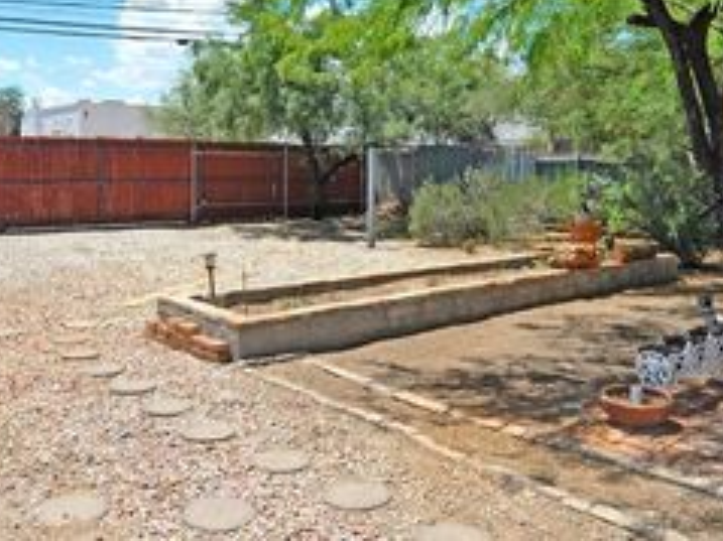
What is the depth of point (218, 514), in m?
3.451
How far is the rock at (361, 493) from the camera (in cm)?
368.9
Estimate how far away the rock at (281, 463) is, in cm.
407.4
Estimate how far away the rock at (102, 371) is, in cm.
573.4
